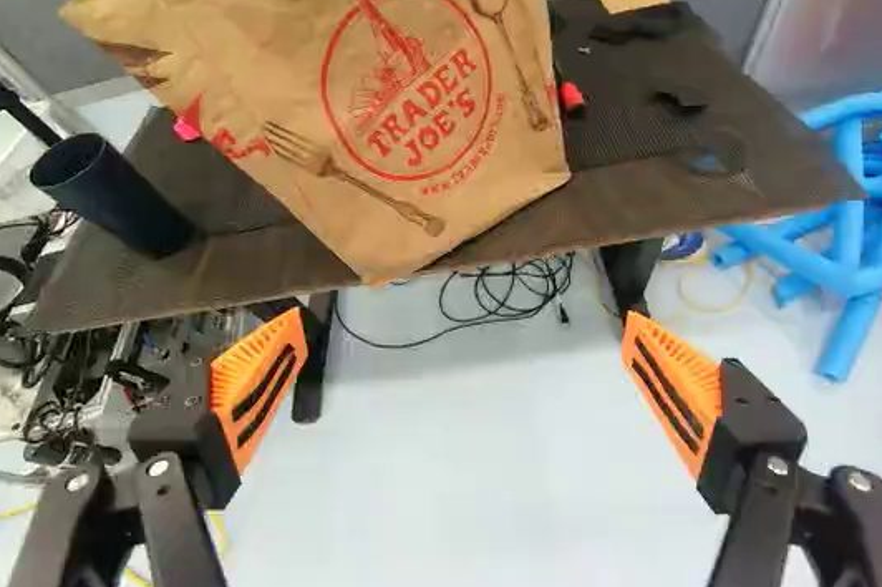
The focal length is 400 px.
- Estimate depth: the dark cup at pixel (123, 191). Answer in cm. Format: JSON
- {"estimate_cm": 47.8}
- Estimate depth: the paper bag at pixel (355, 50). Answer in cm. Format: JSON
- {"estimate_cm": 35.8}
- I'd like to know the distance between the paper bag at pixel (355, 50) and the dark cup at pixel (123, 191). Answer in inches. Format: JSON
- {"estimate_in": 14.1}
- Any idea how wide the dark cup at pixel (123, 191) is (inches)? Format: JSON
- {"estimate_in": 3.2}
